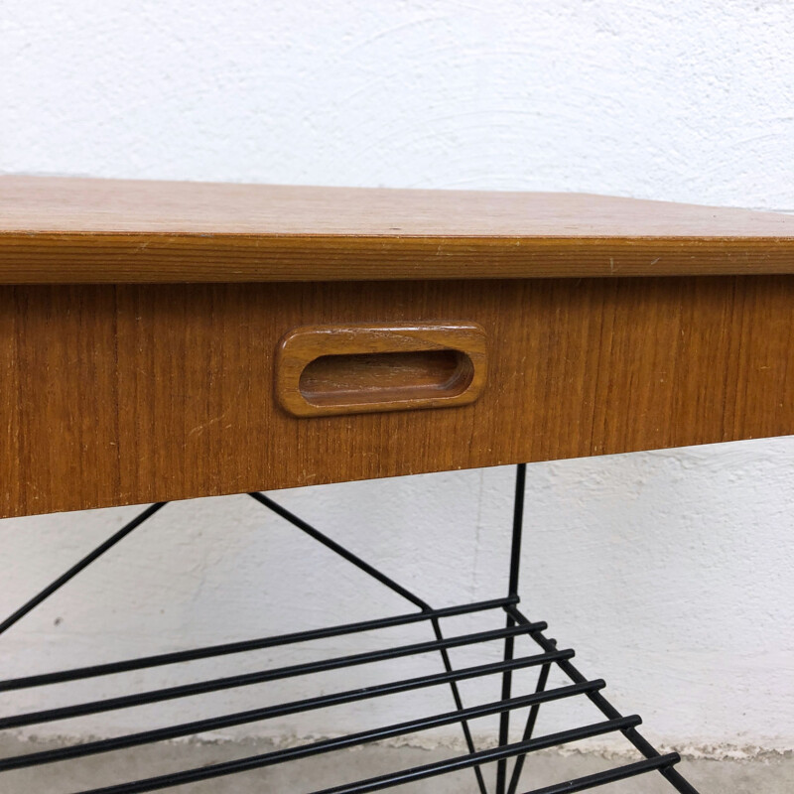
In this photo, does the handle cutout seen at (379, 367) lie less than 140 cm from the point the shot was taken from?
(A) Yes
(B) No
A
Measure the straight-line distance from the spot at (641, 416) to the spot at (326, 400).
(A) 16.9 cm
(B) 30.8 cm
A
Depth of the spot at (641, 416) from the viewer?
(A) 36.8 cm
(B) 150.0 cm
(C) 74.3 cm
C
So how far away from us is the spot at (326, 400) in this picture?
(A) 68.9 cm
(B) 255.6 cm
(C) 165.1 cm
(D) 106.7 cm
A
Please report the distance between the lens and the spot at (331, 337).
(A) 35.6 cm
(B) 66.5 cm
B
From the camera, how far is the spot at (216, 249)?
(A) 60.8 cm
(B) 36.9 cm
A
